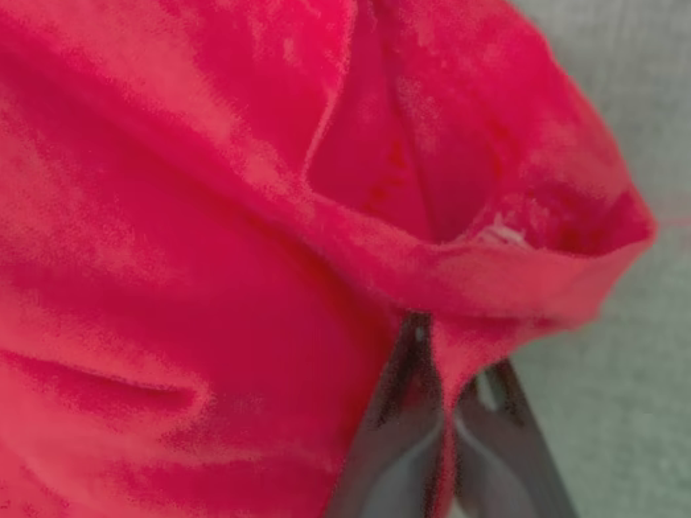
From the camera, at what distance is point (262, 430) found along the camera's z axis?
0.101 m

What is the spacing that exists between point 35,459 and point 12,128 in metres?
0.052

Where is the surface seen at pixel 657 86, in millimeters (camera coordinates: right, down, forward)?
(44, -25, 87)

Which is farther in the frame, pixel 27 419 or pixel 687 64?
pixel 27 419

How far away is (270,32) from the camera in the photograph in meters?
0.096

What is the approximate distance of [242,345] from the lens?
10.1 centimetres

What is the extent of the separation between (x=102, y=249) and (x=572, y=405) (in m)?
0.076

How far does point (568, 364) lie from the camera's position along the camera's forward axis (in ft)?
0.306

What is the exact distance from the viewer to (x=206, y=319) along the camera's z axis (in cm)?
10.2

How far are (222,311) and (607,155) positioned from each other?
62mm

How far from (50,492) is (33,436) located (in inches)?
0.53

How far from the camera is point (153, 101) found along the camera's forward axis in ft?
0.328

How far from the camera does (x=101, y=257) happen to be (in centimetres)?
10.4

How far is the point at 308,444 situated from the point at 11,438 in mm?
48

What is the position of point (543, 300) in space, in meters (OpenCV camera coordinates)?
(0.028, 0.006, 0.088)

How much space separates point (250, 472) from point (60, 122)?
61 millimetres

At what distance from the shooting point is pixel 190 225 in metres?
0.102

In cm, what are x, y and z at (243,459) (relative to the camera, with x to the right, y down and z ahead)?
(-1.6, 3.2, 10.4)

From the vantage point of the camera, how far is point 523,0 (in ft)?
0.294
